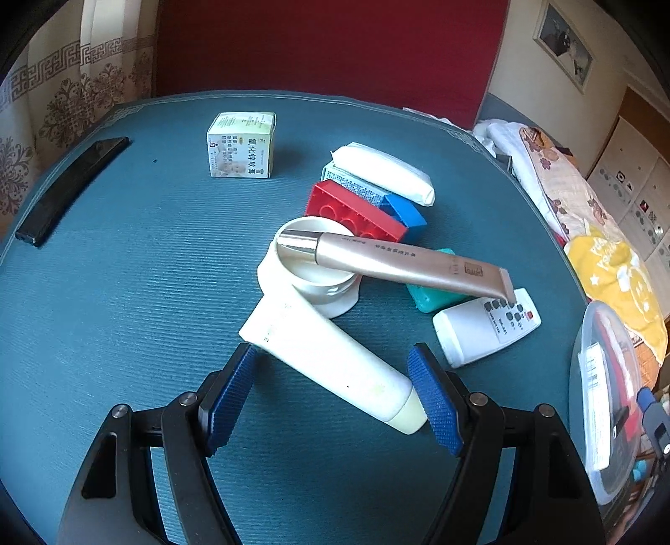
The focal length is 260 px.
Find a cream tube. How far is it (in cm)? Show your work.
Pixel: (282, 324)
Opposite edges: (325, 388), (354, 339)
Span in the image = sqrt((354 - 325)**2 + (388 - 339)**2) = 57 px
Real span ~ 2.6 cm
Distance = focal length * real span / span in the image = 260 * 2.6 / 57 = 11.9 cm
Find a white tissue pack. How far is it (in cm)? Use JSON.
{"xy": [373, 165], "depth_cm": 16.6}
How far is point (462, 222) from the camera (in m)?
0.231
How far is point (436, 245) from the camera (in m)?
0.202
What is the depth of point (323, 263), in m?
0.134
